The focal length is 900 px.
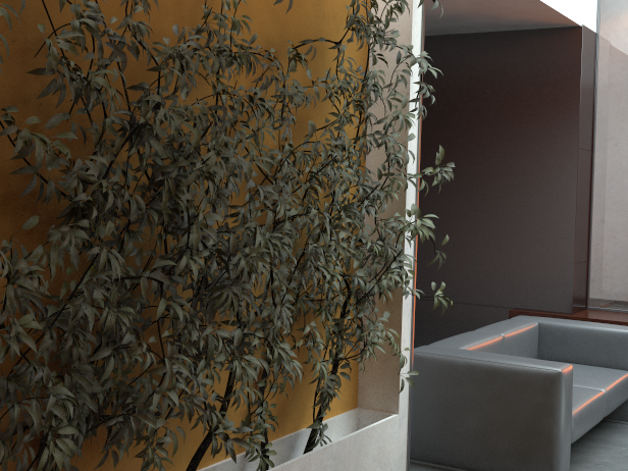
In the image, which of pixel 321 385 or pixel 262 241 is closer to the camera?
pixel 262 241

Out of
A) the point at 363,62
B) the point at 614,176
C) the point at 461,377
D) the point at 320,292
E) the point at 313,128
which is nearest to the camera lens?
the point at 313,128

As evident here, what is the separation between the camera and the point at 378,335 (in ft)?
14.5

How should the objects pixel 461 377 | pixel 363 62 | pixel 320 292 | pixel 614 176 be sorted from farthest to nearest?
pixel 614 176 → pixel 461 377 → pixel 363 62 → pixel 320 292

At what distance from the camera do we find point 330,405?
15.4 ft

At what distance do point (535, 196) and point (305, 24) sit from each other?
3.92 meters

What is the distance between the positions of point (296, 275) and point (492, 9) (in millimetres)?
3909

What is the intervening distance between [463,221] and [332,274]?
13.3ft

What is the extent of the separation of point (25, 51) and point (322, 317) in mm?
1866

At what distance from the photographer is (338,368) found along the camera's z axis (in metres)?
4.76

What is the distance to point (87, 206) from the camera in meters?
2.95

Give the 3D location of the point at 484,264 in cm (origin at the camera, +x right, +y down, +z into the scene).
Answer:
(150, 25, 790)

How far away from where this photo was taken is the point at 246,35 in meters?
3.90

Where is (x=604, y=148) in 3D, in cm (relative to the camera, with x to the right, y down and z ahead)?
(252, -76, 780)

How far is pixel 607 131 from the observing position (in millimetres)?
7778

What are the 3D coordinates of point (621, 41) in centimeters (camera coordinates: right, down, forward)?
(265, -167, 769)

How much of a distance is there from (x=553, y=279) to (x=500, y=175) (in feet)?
3.28

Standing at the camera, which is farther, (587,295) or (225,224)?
(587,295)

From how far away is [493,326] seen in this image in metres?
6.25

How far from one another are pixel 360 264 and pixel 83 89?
7.56 feet

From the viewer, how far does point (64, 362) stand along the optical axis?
2841 mm

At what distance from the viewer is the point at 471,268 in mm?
7968

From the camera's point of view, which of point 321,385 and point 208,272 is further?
point 321,385
